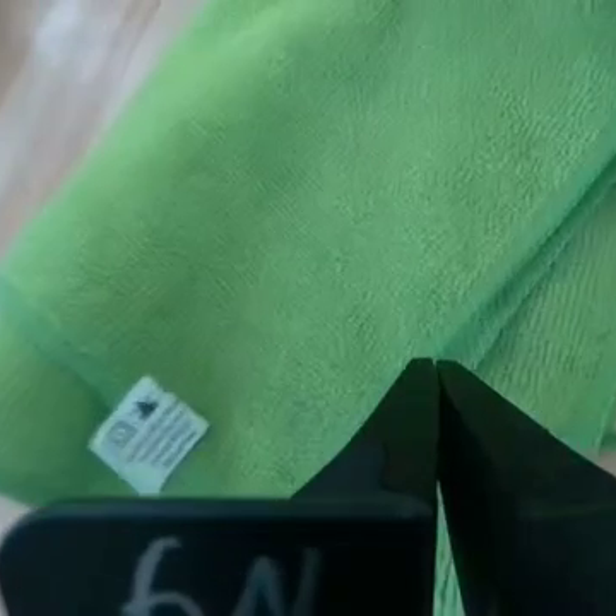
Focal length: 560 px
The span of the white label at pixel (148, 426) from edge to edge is 2.1 centimetres.
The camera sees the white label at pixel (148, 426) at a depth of 13.7 centimetres.
